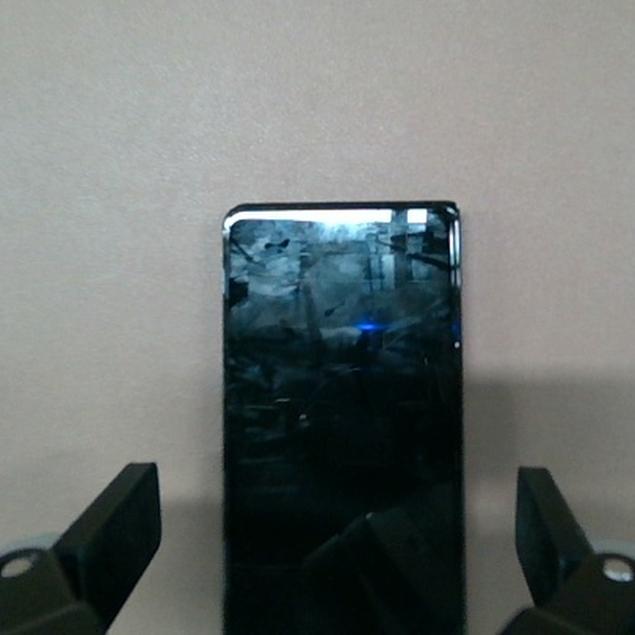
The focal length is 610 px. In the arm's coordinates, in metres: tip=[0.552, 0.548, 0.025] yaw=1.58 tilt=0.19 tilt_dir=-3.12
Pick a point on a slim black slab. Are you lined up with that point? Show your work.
Slim black slab: pixel (342, 417)
Where the gripper would land: (346, 467)
Offset right in the picture ~ -0.002 m
Offset up in the picture ~ 0.015 m
Picture right, in the arm's axes = (cos(yaw), sin(yaw)) = (cos(1.58), sin(1.58)) = (-0.009, 1.000)
Picture up, in the arm's axes = (-sin(yaw), cos(yaw)) = (-1.000, -0.009)
Move = offset right * picture right + offset up * picture up = -0.002 * (-0.009, 1.000) + 0.015 * (-1.000, -0.009) = (-0.015, -0.002) m
New position = tip + move = (0.552, 0.548) + (-0.015, -0.002) = (0.537, 0.546) m
Distance to move = sqrt((-0.015)**2 + (-0.002)**2) = 0.015 m
Lined up (within 0.02 m)? 0.015 < 0.02, so yes
